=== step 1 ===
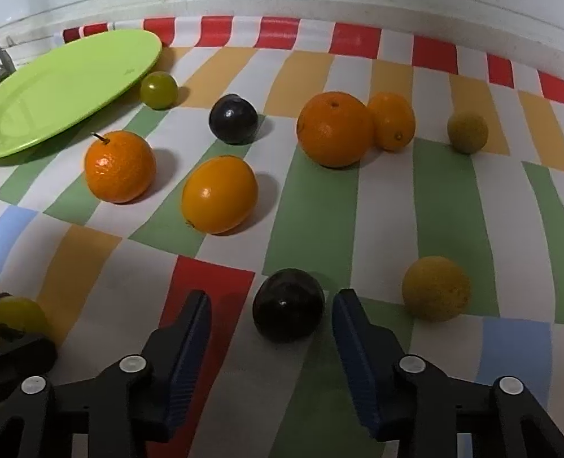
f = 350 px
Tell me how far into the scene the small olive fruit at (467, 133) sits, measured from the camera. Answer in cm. 18.2 centimeters
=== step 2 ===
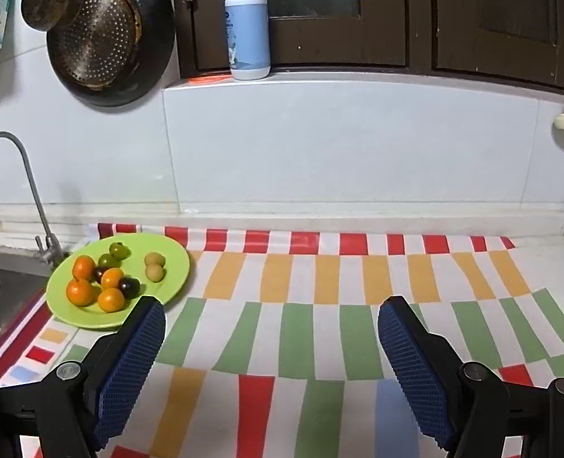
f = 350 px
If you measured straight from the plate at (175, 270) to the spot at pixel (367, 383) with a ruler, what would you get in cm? 29.5 centimeters
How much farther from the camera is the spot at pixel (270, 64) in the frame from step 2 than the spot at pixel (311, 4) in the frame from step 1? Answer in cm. 22.2 centimeters
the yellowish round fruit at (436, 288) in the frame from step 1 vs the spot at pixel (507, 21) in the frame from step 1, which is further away the spot at pixel (507, 21) in the frame from step 1
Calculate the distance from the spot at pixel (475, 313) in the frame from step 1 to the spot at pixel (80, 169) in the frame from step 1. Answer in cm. 23.7 centimeters
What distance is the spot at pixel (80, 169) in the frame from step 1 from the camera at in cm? 19.8 centimeters
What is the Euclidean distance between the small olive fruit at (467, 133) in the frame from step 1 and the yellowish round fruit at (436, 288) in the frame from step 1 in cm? 11.4 centimeters
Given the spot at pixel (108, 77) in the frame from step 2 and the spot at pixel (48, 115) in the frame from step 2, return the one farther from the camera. the spot at pixel (48, 115) in the frame from step 2
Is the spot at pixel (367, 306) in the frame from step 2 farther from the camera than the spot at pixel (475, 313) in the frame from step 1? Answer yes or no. yes
